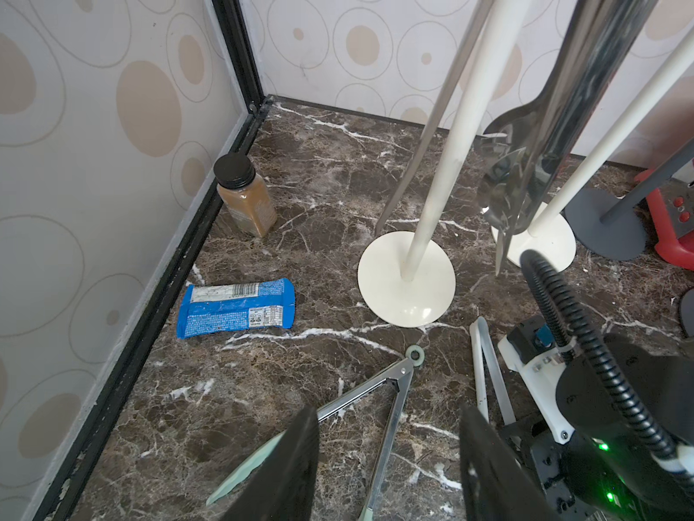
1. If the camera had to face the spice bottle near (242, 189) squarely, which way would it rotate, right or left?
left
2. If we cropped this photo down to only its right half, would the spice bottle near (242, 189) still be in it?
no
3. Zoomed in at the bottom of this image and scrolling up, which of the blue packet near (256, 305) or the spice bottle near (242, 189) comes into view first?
the blue packet
